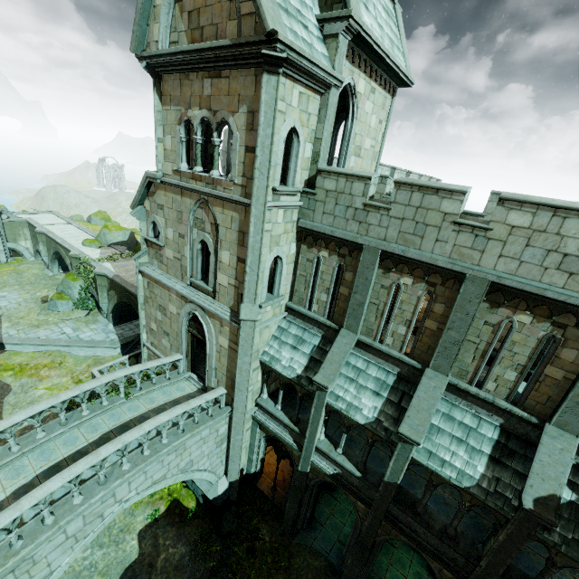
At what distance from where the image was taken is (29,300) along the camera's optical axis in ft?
89.9

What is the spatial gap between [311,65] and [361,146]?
5.64 meters

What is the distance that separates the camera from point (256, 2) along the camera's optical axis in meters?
7.01

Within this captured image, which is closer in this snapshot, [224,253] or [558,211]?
[558,211]

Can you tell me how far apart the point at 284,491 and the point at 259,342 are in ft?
31.3

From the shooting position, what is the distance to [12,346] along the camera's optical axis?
22.1 metres

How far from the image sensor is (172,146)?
11.3m

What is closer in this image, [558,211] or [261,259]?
[558,211]

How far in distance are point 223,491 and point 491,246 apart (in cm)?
1507

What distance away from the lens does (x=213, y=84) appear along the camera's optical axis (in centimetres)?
935

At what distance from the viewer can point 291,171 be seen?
33.7 feet

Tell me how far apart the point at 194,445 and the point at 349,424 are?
6.21m

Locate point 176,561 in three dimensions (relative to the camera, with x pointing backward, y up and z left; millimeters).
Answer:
(-12758, -11980, 4964)

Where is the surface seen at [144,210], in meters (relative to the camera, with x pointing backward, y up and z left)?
(-13.60, 3.72, 6.82)

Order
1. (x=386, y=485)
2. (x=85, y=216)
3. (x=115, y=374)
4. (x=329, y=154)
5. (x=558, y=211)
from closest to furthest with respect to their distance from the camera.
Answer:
(x=558, y=211), (x=386, y=485), (x=115, y=374), (x=329, y=154), (x=85, y=216)

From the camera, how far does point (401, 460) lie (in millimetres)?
9500

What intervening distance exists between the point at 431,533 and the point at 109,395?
507 inches

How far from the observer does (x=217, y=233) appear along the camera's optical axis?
1088 cm

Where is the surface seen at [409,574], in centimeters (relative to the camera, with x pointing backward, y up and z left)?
(-1337, -1314, -553)

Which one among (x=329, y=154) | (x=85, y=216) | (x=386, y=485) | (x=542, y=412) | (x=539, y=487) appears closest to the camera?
(x=539, y=487)

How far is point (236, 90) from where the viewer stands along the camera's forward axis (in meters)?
8.84

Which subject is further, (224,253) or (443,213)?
(224,253)

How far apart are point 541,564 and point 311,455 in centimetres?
835
